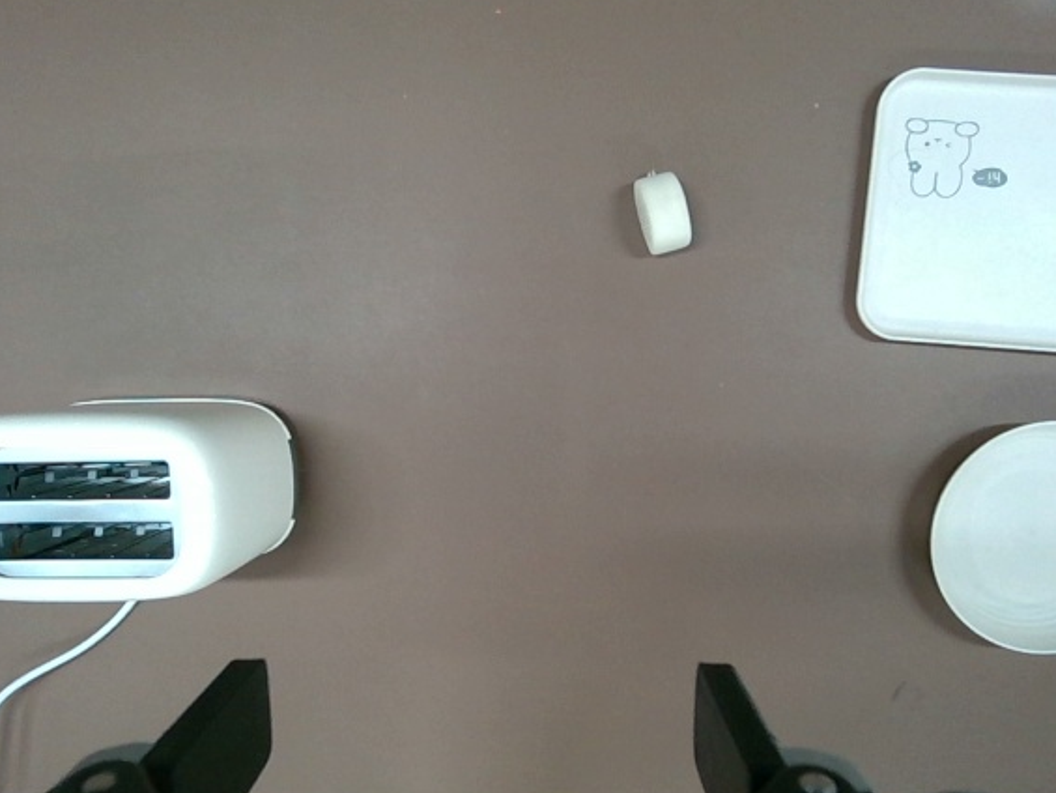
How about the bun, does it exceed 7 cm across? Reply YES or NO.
NO

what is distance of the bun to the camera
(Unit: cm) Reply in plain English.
57.0 cm, roughly.

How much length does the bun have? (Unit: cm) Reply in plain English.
Looks like 6.6 cm.

